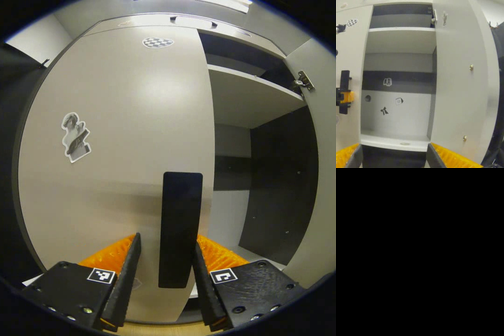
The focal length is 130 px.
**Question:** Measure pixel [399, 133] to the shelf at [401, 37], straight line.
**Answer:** Estimated: 0.530 metres.

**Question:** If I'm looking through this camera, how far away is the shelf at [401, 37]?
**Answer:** The shelf at [401, 37] sits about 0.458 metres away.

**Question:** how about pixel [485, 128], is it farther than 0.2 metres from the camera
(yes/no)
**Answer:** No.

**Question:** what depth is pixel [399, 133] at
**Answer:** Depth: 0.612 metres.

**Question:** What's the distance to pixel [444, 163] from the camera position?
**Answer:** Around 0.098 metres.

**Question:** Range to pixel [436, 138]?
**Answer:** It's 0.282 metres away.

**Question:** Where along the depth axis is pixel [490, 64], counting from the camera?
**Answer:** The depth is 0.107 metres.

